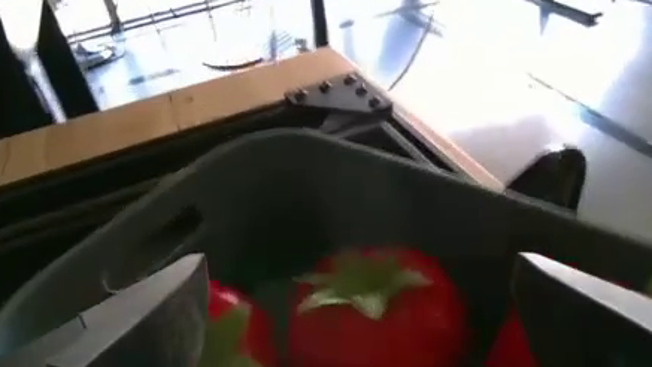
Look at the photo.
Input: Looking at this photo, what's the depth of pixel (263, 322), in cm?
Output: 16.5 cm
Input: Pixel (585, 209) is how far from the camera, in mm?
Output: 1476 mm
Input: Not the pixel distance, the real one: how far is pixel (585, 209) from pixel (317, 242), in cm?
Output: 147.5 cm
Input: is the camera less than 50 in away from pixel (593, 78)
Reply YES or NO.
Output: NO
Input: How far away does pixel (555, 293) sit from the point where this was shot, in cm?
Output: 8.9 cm
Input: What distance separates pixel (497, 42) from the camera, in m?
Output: 2.465 m
